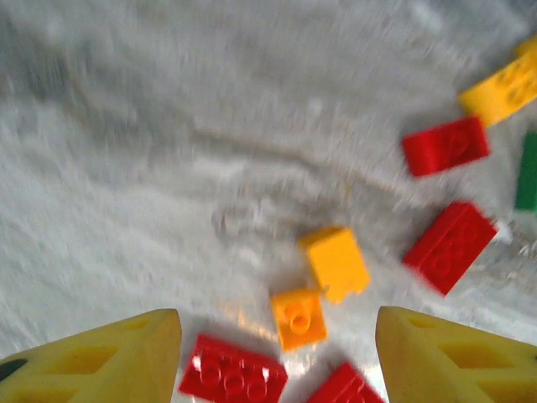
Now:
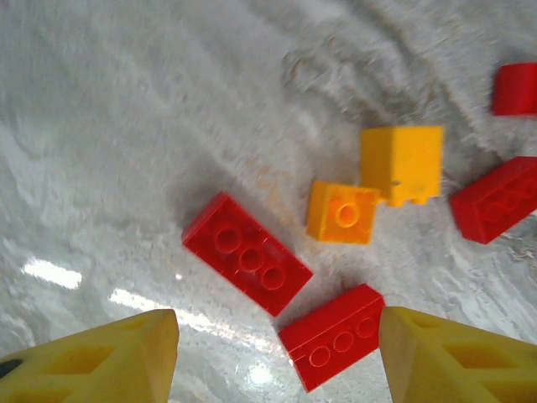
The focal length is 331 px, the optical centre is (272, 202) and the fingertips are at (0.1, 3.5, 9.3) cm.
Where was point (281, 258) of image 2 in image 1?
[258, 374]
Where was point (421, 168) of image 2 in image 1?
[345, 268]
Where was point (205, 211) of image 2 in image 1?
[189, 357]
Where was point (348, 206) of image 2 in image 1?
[299, 315]
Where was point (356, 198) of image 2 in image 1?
[302, 306]
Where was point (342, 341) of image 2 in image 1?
out of view
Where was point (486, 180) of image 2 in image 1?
[428, 236]
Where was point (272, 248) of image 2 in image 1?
[248, 368]
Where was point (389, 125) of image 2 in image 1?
[318, 229]
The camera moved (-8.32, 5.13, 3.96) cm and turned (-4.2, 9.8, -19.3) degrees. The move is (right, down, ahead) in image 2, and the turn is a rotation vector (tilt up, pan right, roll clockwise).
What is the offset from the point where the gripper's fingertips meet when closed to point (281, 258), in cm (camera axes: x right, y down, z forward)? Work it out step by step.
In image 1: (258, 374)
Lens distortion: small
Corrected for the turn = (258, 374) rotated by (4.2, -9.8, 19.3) degrees = (150, 327)
Parallax in x = 150 - 281 = -131 px
Pixels from centre = 150 - 272 = -122 px
Depth = (focal length × move right - pixels from centre × move ahead) / parallax = (331 × (-8.32) - (-122) × 3.96) / (-131) = (-2753.92 - (-483.12)) / (-131) = -2270.8 / (-131) = 17.3 cm
Right of the camera = (x - centre x) × depth / focal length = (281 - 272) × 17.3 / 331 = 0.5 cm
Down from the camera = (y - centre y) × depth / focal length = (258 - 202) × 17.3 / 331 = 2.9 cm
From the fingertips = (right, down, depth) - fingertips = (0.5, 2.9, 17.3) - (0.1, 3.5, 9.3) = (0.4, -0.6, 8.0) cm
Would the fingertips close on that exact spot? no
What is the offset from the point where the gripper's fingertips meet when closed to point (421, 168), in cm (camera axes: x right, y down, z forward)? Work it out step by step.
In image 1: (345, 268)
Lens distortion: small
Corrected for the turn = (345, 268) rotated by (4.2, -9.8, 19.3) degrees = (267, 253)
Parallax in x = 267 - 421 = -154 px
Pixels from centre = 267 - 272 = -5 px
Depth = (focal length × move right - pixels from centre × move ahead) / parallax = (331 × (-8.32) - (-5) × 3.96) / (-154) = (-2753.92 - (-19.8)) / (-154) = -2734.12 / (-154) = 17.8 cm
Right of the camera = (x - centre x) × depth / focal length = (421 - 272) × 17.8 / 331 = 8.0 cm
Down from the camera = (y - centre y) × depth / focal length = (168 - 202) × 17.8 / 331 = -1.8 cm
From the fingertips = (right, down, depth) - fingertips = (8.0, -1.8, 17.8) - (0.1, 3.5, 9.3) = (7.9, -5.3, 8.5) cm
Would the fingertips close on that exact spot? no
